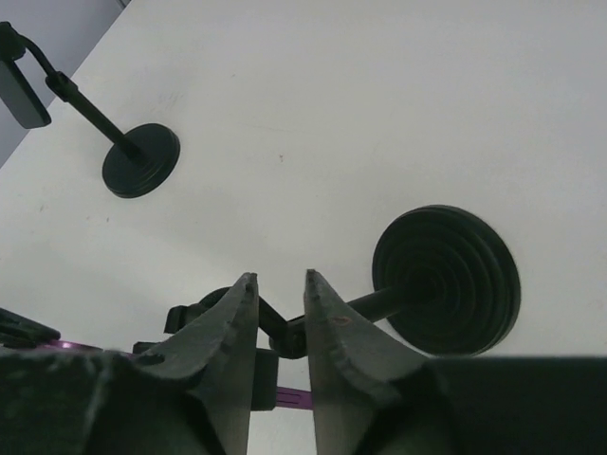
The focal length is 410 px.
how much do we shift the wrist sideways to center the fingers on the round-based black stand at x=136, y=174
Answer: From here, 19.0 centimeters left.
distance from camera to the round-based black stand at x=136, y=174?
Answer: It's about 52.1 centimeters away.
